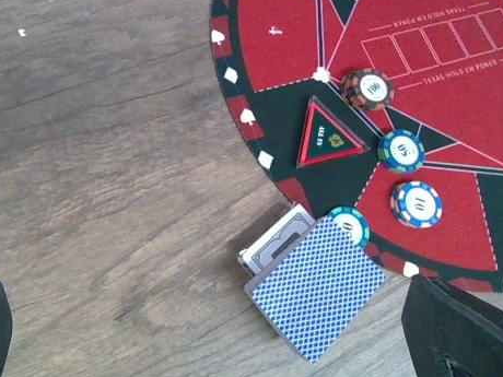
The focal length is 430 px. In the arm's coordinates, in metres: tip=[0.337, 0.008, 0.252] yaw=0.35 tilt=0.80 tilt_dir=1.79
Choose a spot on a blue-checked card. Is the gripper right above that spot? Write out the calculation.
Blue-checked card: at (317, 286)
Where the gripper would land: (164, 307)
Offset right in the picture ≈ 0.108 m
Offset up in the picture ≈ 0.012 m
Picture right, in the arm's axes = (cos(yaw), sin(yaw)) = (cos(0.35), sin(0.35)) = (0.939, 0.343)
Picture up, in the arm's axes = (-sin(yaw), cos(yaw)) = (-0.343, 0.939)
Move = offset right × picture right + offset up × picture up = 0.108 × (0.939, 0.343) + 0.012 × (-0.343, 0.939) = (0.097, 0.048) m
New position = tip + move = (0.337, 0.008) + (0.097, 0.048) = (0.434, 0.056) m
Length of the move = √(0.097² + 0.048²) = 0.108 m
Lined up (within 0.02 m)? 0.108 ≥ 0.02, so no
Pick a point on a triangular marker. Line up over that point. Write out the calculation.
Triangular marker: at (327, 139)
Where the gripper would land: (164, 307)
Offset right in the picture ≈ 0.141 m
Offset up in the picture ≈ 0.138 m
Picture right, in the arm's axes = (cos(yaw), sin(yaw)) = (cos(0.35), sin(0.35)) = (0.939, 0.343)
Picture up, in the arm's axes = (-sin(yaw), cos(yaw)) = (-0.343, 0.939)
Move = offset right × picture right + offset up × picture up = 0.141 × (0.939, 0.343) + 0.138 × (-0.343, 0.939) = (0.085, 0.178) m
New position = tip + move = (0.337, 0.008) + (0.085, 0.178) = (0.422, 0.186) m
Length of the move = √(0.085² + 0.178²) = 0.197 m
Lined up before moving (within 0.02 m)? 0.197 ≥ 0.02, so no
